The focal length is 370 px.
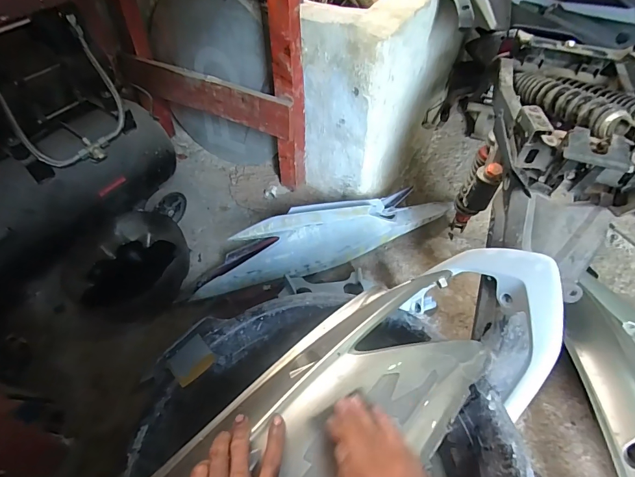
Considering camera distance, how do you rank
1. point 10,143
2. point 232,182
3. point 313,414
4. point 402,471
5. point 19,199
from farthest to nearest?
point 232,182
point 19,199
point 10,143
point 313,414
point 402,471

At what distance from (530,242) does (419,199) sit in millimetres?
495

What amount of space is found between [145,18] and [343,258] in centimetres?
80.0

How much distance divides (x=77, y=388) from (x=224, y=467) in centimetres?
50.0

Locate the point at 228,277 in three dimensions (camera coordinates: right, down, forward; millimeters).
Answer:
(-195, 85, 808)

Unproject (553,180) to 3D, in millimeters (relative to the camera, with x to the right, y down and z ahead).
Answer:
(374, -92, 582)

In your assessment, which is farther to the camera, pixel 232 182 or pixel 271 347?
pixel 232 182

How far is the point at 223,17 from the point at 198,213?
483 mm

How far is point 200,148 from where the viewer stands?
1160 millimetres

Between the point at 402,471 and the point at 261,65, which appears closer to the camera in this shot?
the point at 402,471

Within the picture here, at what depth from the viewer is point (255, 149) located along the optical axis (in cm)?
105.3

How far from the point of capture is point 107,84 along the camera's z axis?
72.8 cm

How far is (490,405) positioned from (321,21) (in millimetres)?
722

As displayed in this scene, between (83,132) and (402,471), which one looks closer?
(402,471)

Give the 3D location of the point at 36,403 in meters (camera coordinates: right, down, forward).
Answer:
(-0.424, 0.249, 0.555)

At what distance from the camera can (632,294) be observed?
33.66 inches

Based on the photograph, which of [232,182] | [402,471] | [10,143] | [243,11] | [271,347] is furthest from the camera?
[232,182]

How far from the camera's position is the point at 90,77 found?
2.420 feet

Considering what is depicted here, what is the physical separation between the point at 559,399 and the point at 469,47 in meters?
1.114

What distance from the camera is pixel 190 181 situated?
107.7 centimetres

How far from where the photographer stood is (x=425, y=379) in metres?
0.444

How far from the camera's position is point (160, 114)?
43.63 inches

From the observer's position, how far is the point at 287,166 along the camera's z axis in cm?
94.4
